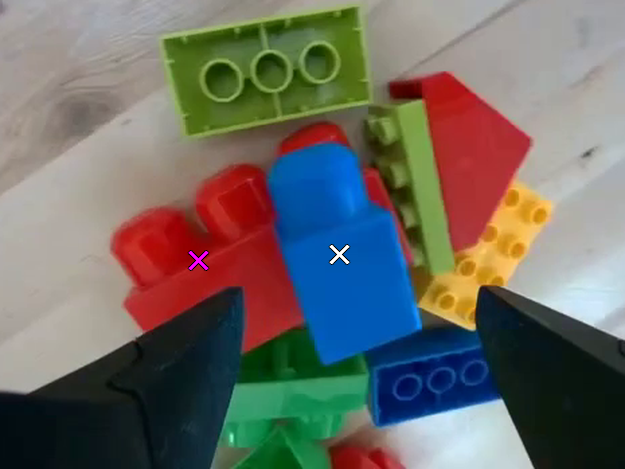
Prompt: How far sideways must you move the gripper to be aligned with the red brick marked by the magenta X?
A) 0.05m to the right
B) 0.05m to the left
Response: B

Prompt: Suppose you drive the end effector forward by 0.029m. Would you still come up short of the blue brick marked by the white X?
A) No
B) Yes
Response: A

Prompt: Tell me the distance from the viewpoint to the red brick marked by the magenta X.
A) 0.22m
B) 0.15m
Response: B

